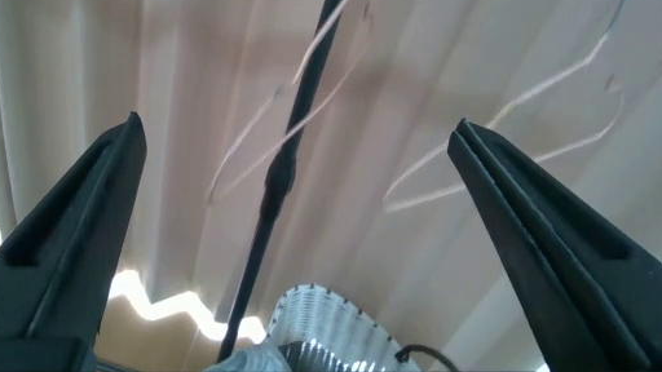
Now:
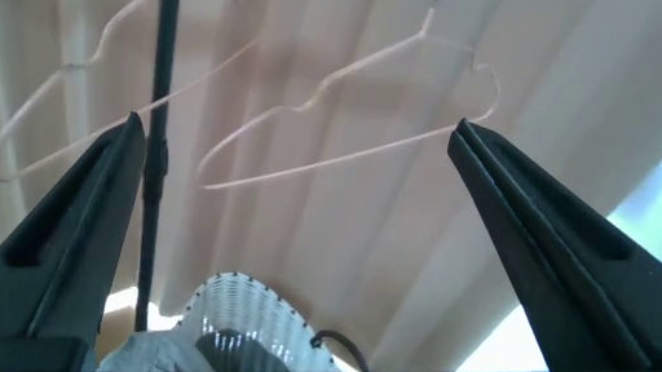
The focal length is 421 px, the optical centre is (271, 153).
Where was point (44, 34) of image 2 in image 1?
[130, 45]
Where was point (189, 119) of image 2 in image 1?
[262, 129]
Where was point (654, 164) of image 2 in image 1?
out of view
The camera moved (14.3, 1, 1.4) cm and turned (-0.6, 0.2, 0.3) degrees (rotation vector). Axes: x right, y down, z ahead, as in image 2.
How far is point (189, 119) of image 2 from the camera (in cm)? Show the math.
In image 1: (262, 129)
Lens distortion: small
Without the rotation = (262, 129) rotated by (0.6, -0.2, -0.3) degrees = (260, 125)
Parallax in x = 260 − 189 = 71 px
Pixels from centre = 260 − 271 = -11 px
Depth = (focal length × move right − pixels from centre × move ahead) / parallax = (421 × 14.3 − (-11) × 1.4) / 71 = (6020.3 − (-15.4)) / 71 = 6035.7 / 71 = 85.0 cm
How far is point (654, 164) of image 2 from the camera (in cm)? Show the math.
In image 1: out of view, so can't triangulate
Depth ≈ 67.0 cm
